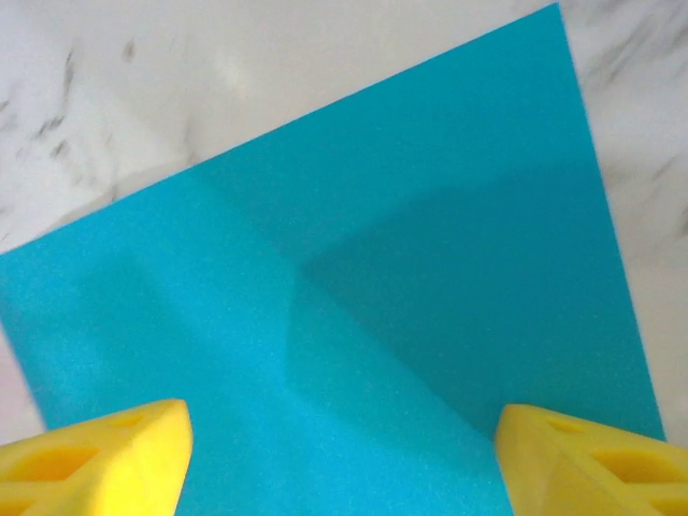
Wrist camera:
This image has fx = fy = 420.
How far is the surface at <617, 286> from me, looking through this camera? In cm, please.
~7.7 centimeters
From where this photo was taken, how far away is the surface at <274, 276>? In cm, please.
~10.5 centimeters
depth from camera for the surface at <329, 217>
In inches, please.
~3.7 inches
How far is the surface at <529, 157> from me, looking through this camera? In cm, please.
~7.7 centimeters
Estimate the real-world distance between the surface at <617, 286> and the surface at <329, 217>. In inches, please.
~2.3 inches
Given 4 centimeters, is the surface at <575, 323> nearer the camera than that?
no
